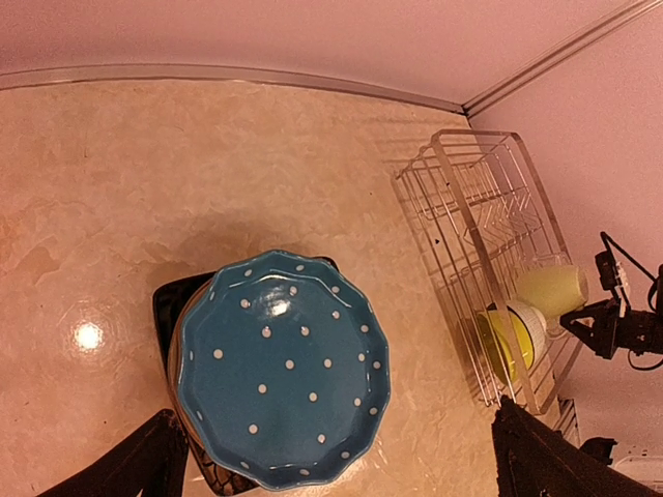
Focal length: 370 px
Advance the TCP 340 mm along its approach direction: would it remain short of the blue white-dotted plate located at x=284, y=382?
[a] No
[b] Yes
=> a
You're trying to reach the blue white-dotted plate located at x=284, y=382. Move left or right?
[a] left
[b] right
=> a
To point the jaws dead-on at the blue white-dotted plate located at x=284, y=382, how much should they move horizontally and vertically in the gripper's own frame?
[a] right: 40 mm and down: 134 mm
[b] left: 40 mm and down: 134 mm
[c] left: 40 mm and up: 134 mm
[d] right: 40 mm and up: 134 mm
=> b
